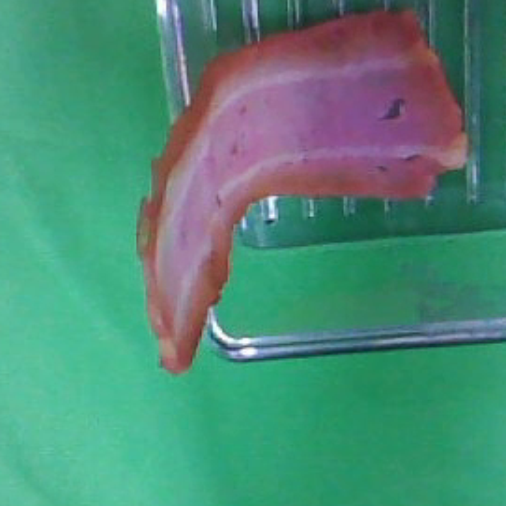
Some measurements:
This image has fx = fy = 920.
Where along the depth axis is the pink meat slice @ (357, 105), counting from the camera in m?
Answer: 0.236 meters.
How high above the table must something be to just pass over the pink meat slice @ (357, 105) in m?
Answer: 0.088 meters.
